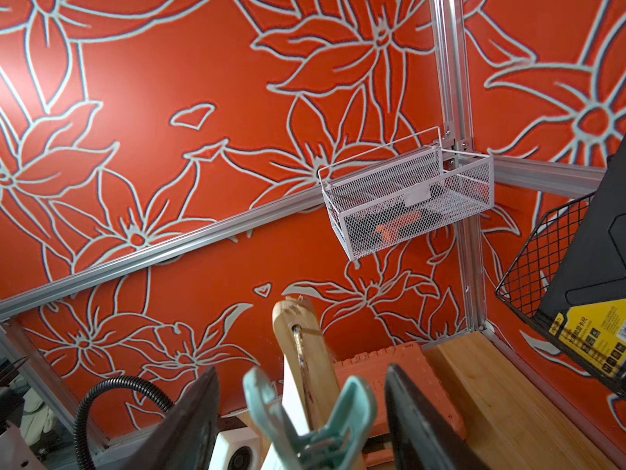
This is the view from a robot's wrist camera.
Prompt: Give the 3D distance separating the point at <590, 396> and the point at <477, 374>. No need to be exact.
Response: ~0.16 meters

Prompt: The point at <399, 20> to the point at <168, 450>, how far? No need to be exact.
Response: ~0.61 meters

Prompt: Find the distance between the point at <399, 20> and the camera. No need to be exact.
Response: ~0.47 meters

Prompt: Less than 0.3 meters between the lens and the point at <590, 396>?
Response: no

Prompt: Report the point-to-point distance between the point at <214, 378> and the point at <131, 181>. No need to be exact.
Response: ~0.53 meters

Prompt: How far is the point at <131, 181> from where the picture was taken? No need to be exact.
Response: ~0.49 meters

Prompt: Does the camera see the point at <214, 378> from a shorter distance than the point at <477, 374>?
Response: yes

